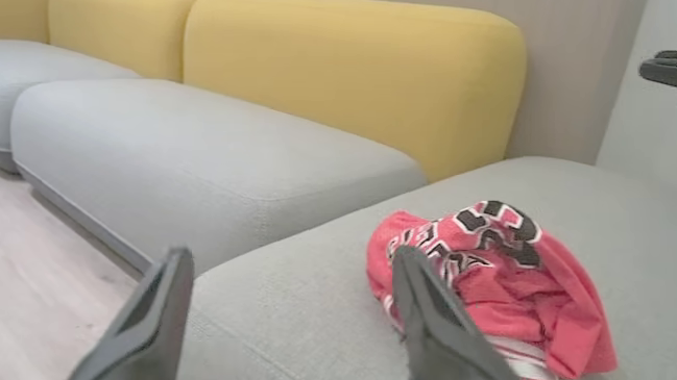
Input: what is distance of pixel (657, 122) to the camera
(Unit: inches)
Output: 55.7 in
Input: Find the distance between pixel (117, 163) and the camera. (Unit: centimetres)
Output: 110.5 cm
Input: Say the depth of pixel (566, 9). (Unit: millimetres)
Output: 1297 mm
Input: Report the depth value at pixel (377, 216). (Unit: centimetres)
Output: 78.0 cm
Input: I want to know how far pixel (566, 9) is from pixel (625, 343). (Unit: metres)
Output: 1.016 m
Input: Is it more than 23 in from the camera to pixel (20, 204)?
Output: Yes
